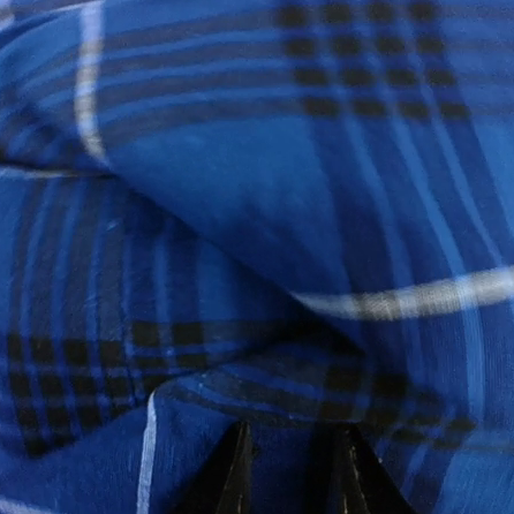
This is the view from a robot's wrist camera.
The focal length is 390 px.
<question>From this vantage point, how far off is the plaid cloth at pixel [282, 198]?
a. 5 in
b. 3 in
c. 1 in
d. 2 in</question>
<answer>b. 3 in</answer>
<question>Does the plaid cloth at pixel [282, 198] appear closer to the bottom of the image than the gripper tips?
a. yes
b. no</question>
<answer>b. no</answer>
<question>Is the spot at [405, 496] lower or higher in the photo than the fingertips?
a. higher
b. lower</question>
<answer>b. lower</answer>
